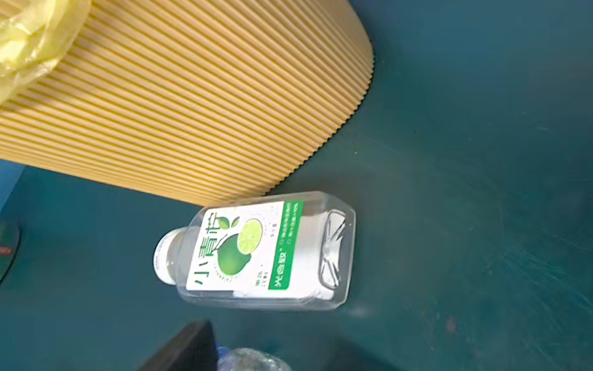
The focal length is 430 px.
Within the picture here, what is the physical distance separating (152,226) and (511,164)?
353 millimetres

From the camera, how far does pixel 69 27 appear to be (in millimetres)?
210

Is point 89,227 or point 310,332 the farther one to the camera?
point 89,227

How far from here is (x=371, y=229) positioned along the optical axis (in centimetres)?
30.7

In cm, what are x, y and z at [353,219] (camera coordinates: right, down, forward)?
(4.2, 2.1, 31.2)

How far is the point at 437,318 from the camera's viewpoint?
0.848 ft

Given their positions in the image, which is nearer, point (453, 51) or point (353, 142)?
point (453, 51)

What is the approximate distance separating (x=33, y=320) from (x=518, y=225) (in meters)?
0.51

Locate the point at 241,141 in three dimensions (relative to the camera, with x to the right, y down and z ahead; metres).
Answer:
(-0.036, -0.031, 0.322)

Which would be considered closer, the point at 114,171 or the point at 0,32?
the point at 0,32

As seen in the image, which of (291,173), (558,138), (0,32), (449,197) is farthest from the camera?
(291,173)

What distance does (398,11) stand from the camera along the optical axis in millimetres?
351

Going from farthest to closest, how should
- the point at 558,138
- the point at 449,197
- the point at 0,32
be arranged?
the point at 449,197 > the point at 558,138 > the point at 0,32

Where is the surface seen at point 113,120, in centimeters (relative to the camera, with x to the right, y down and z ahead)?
(-9.9, -3.8, 27.5)

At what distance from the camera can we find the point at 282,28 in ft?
0.89

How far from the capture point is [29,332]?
1.820 ft

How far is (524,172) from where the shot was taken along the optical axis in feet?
0.79

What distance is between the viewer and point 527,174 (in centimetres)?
24.0

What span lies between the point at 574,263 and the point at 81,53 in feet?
0.88

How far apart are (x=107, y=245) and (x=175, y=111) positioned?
0.912 ft

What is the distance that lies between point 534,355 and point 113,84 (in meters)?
0.26

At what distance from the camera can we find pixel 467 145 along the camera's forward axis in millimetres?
272

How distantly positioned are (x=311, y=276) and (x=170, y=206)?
0.23m
